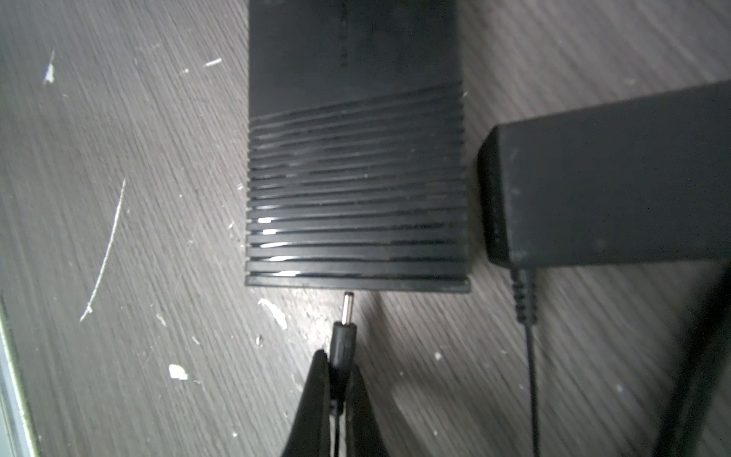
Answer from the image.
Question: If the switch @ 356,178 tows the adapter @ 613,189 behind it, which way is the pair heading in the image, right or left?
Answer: left

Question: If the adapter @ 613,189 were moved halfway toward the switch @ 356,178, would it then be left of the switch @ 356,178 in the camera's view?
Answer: no

